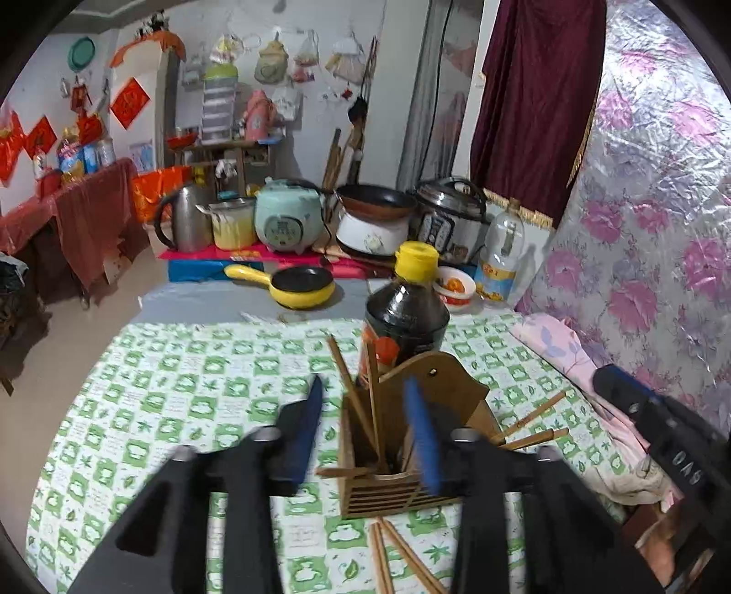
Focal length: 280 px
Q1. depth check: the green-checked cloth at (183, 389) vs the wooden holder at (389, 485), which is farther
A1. The green-checked cloth.

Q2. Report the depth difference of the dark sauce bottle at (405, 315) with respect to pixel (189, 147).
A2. -118.0 centimeters.

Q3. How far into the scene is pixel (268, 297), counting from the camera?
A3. 63.8 centimeters.

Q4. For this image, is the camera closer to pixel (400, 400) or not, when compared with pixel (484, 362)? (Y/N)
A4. Y.

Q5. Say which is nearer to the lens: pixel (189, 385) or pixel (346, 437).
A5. Pixel (346, 437).

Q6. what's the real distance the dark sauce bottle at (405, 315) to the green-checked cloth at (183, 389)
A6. 36.7 centimeters.

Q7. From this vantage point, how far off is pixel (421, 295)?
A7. 22.4 centimeters.

